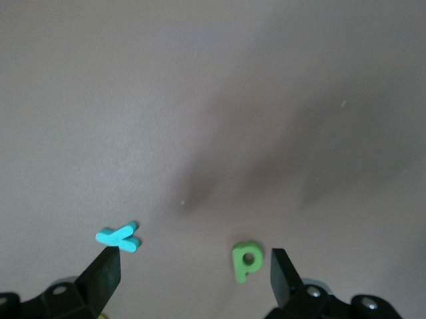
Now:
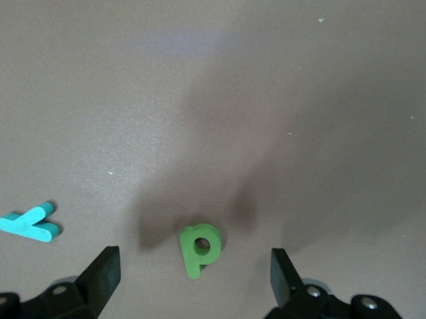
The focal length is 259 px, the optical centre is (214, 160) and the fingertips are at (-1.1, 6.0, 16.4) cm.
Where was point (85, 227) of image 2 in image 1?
[158, 241]
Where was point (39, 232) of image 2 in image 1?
[127, 245]
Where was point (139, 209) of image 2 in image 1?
[201, 229]
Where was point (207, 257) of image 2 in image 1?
[251, 267]
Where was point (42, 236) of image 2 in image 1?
[129, 248]
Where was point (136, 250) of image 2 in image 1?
[197, 260]
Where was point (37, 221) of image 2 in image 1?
[126, 236]
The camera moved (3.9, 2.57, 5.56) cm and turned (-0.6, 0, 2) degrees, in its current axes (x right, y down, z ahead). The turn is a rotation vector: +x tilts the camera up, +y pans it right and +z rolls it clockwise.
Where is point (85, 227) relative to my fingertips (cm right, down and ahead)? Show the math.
Match in image 1: (158, 241)
Lens distortion: small
Without the rotation = (158, 241) rotated by (0.6, 0, -2) degrees = (161, 240)
Parallax in x = 161 − 85 = 76 px
Pixels from centre = 161 − 214 = -53 px
Depth = (focal length × move right − pixels from centre × move ahead) / parallax = (259 × 3.9 − (-53) × 5.56) / 76 = (1010.1 − (-294.68)) / 76 = 1304.78 / 76 = 17.2 cm
Right of the camera = (x − centre x) × depth / focal length = (85 − 214) × 17.2 / 259 = -8.6 cm
Down from the camera = (y − centre y) × depth / focal length = (227 − 160) × 17.2 / 259 = 4.4 cm
From the fingertips = (right, down, depth) − fingertips = (-8.6, 4.4, 17.2) − (-1.1, 6.0, 16.4) = (-7.5, -1.6, 0.8) cm
Would the fingertips close on that exact spot? no
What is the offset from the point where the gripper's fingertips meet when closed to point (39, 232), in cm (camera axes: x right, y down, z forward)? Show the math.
Match in image 1: (127, 245)
Lens distortion: small
Without the rotation = (127, 245) rotated by (0.6, 0, -2) degrees = (130, 245)
Parallax in x = 130 − 39 = 91 px
Pixels from centre = 130 − 214 = -84 px
Depth = (focal length × move right − pixels from centre × move ahead) / parallax = (259 × 3.9 − (-84) × 5.56) / 91 = (1010.1 − (-467.04)) / 91 = 1477.14 / 91 = 16.2 cm
Right of the camera ≈ -11.1 cm
Down from the camera ≈ 4.6 cm
From the fingertips = (right, down, depth) − fingertips = (-11.1, 4.6, 16.2) − (-1.1, 6.0, 16.4) = (-10.0, -1.4, -0.2) cm
Would the fingertips close on that exact spot? no
